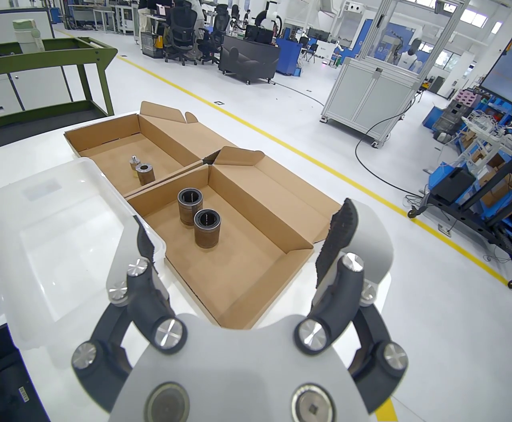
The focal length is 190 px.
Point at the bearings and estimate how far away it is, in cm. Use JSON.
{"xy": [192, 205], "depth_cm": 39.2}
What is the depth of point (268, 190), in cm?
53.1
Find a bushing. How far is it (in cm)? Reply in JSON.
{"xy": [143, 175], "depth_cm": 46.3}
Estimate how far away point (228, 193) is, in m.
0.50
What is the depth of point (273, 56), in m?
3.69
